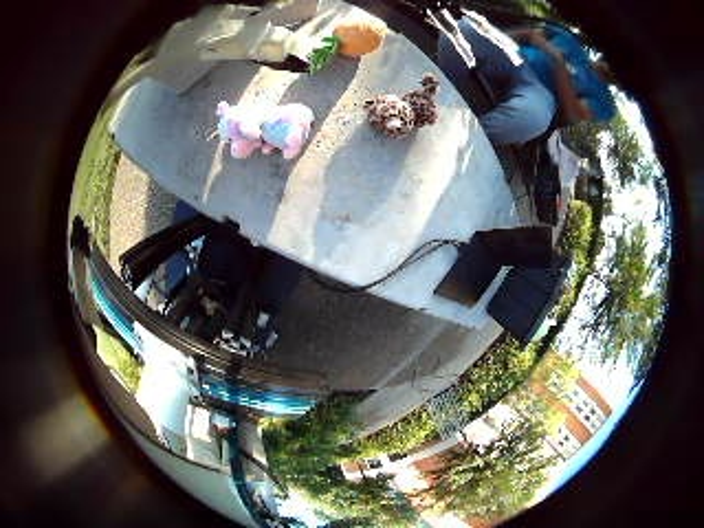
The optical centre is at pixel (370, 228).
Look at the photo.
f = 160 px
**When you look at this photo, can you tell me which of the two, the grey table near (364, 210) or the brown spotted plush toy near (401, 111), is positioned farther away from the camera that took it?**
The grey table.

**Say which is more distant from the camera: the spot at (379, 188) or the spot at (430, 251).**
The spot at (430, 251).

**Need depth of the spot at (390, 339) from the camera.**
Approx. 1358 mm.

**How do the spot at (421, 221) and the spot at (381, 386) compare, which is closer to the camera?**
The spot at (421, 221).

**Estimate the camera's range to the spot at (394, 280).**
Approx. 447 mm.

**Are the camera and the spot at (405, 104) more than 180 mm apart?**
Yes.

